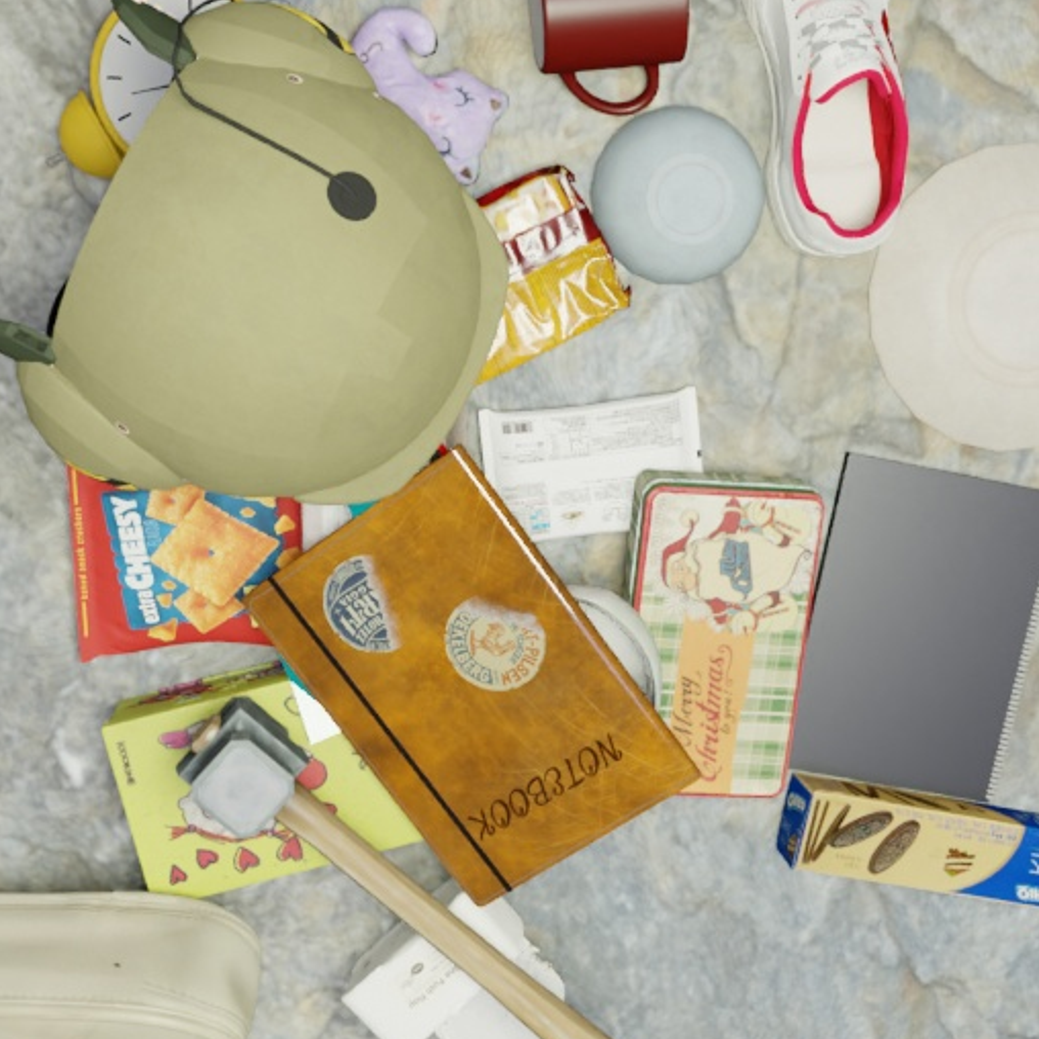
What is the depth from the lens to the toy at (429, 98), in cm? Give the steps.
Opposite edges: (369, 16), (486, 143)
Actual size parallel to the image plane ≈ 10.0 cm
Size in pixels = √((486 - 369)² + (143 - 16)²) = 173 px
Focal length ≈ 1880 px
Distance = focal length · actual size / size in pixels = 1880 · 10.0 / 173 = 108.7 cm
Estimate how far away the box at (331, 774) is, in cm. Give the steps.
Opposite edges: (138, 863), (392, 798)
Actual size parallel to the image plane ≈ 16.0 cm
Size in pixels = √((392 - 138)² + (863 - 798)²) = 262 px
Distance = focal length · actual size / size in pixels = 1880 · 16.0 / 262 = 114.8 cm
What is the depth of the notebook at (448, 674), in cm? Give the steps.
Opposite edges: (351, 519), (588, 847)
Actual size parallel to the image plane ≈ 23.2 cm
Size in pixels = √((588 - 351)² + (847 - 519)²) = 405 px
Distance = focal length · actual size / size in pixels = 1880 · 23.2 / 405 = 107.7 cm
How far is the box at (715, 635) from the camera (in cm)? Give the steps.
Opposite edges: (735, 478), (702, 797)
Actual size parallel to the image plane ≈ 19.9 cm
Size in pixels = √((735 - 702)² + (797 - 478)²) = 321 px
Distance = focal length · actual size / size in pixels = 1880 · 19.9 / 321 = 116.5 cm
